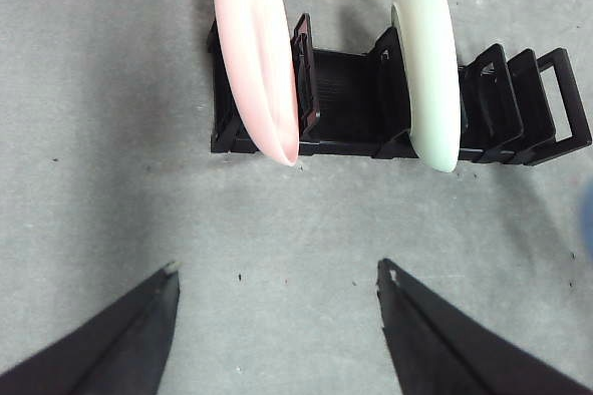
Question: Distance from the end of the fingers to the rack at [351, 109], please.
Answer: Around 14.5 inches

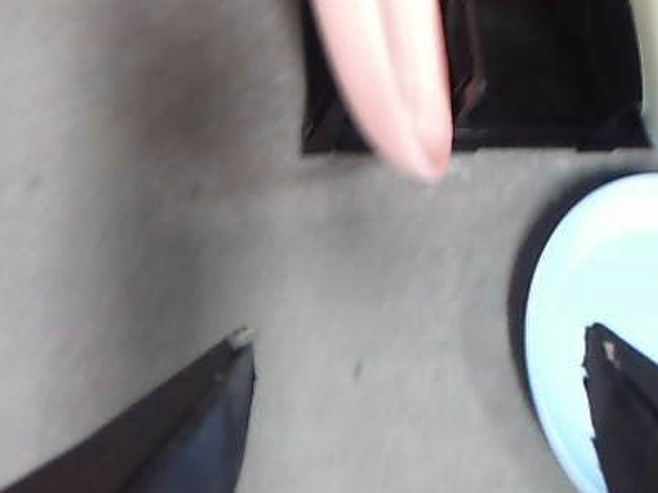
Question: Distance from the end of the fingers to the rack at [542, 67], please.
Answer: Around 14.1 inches

